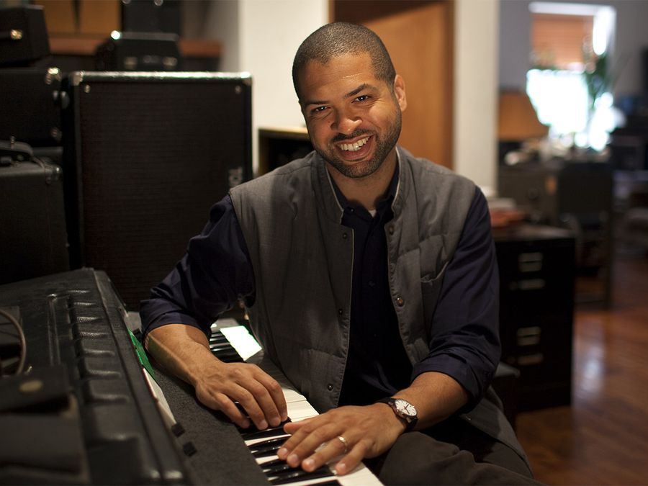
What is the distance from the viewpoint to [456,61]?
12.7 ft

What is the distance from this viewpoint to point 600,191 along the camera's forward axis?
578cm

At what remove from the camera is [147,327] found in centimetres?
170

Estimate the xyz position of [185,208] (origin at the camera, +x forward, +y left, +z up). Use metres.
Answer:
(2.32, 0.40, 0.10)

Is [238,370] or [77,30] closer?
[238,370]

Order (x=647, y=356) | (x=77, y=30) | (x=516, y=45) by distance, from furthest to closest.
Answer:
(x=516, y=45)
(x=647, y=356)
(x=77, y=30)

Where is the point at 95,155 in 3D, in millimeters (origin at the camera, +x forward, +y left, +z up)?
(2211, 622, 237)

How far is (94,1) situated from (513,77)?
783 centimetres

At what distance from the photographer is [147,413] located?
1.00 meters

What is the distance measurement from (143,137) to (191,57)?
1.59 m

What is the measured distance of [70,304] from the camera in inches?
59.1

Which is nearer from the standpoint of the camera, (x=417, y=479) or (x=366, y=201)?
(x=417, y=479)

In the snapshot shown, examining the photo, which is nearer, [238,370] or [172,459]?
[172,459]

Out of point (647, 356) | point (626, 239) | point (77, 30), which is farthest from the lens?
point (626, 239)

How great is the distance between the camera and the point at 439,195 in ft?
5.87

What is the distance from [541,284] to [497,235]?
291 mm

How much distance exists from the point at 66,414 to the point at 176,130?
1.51 metres

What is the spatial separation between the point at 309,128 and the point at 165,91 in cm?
72

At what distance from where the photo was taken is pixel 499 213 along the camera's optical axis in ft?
12.0

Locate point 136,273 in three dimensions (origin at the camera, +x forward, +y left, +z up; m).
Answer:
(2.30, 0.53, -0.09)

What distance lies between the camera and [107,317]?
4.71 feet

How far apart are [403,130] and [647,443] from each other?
1830 mm

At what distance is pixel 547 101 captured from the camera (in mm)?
10943
